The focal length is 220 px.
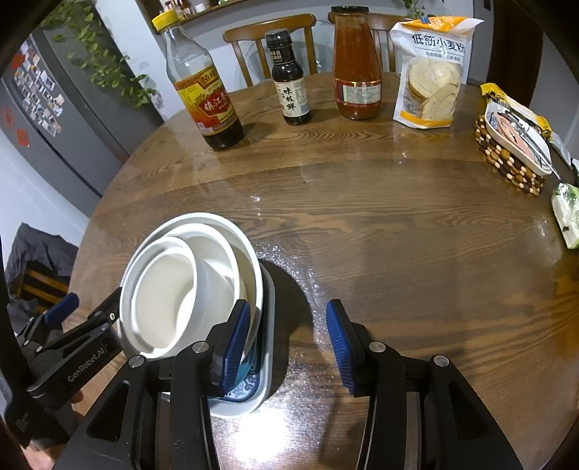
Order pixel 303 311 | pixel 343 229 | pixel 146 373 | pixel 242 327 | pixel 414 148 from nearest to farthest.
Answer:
1. pixel 146 373
2. pixel 242 327
3. pixel 303 311
4. pixel 343 229
5. pixel 414 148

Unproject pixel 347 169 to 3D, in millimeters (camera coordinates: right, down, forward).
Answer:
(73, -94, 251)

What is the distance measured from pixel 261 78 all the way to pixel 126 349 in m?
1.28

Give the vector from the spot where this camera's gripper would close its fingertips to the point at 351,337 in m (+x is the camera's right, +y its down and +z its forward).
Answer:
(0.025, 0.000, -0.047)

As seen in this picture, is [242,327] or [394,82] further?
[394,82]

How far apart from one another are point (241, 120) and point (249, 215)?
0.23 metres

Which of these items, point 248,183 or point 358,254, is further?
point 248,183

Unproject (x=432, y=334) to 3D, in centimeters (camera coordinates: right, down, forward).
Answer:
(12.6, 7.6, 15.3)

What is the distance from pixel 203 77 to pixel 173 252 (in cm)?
23.0

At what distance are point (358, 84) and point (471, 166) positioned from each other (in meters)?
0.20

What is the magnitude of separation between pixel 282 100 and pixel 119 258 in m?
0.34

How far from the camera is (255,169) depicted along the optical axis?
284 millimetres

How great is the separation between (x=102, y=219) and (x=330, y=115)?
1.570 feet

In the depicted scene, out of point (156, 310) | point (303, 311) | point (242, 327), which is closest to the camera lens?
point (242, 327)

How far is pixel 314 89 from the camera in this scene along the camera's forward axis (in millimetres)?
367

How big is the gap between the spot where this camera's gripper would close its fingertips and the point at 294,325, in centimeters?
6.4

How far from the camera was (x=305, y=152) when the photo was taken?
0.28 m

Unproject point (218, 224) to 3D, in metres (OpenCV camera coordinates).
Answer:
(-0.050, -0.017, 0.157)

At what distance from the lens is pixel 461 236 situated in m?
0.18

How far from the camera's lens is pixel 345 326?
0.294ft

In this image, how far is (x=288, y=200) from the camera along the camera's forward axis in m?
0.25

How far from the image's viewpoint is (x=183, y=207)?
28.3 centimetres

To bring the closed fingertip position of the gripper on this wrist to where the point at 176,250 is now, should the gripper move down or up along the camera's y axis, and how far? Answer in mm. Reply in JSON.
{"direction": "up", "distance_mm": 34}

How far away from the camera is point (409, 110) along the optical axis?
9.56 inches

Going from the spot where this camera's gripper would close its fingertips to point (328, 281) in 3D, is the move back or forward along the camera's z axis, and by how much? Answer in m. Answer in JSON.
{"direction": "forward", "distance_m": 0.067}

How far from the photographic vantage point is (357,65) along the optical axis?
0.686 ft
